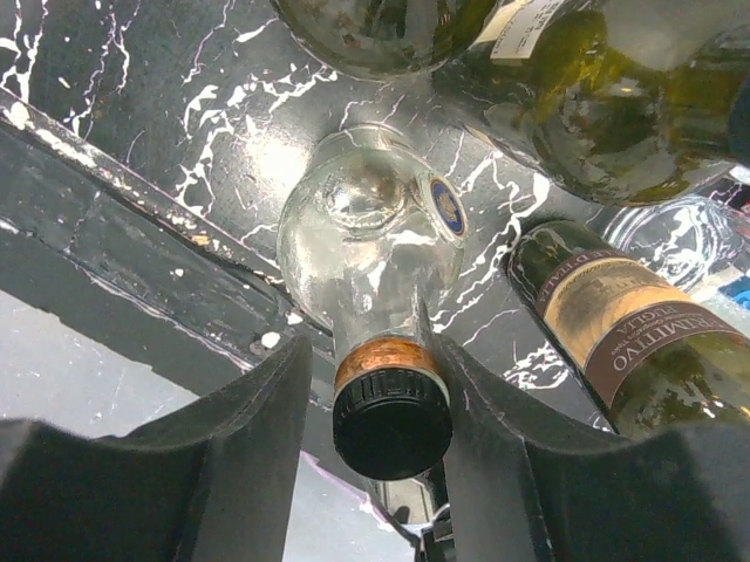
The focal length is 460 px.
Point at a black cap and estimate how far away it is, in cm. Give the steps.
Position in the image: (391, 415)
Opposite edges: (333, 423), (451, 423)
Size in the image = 451 - 333 = 118 px
Real size ≈ 2.8 cm
Depth = focal length * real size / size in the image = 460 * 2.8 / 118 = 10.9 cm
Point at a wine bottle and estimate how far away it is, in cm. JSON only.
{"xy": [370, 40], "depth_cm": 11.8}
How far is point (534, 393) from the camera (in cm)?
43.0
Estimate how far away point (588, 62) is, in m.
0.127
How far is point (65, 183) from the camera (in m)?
0.327
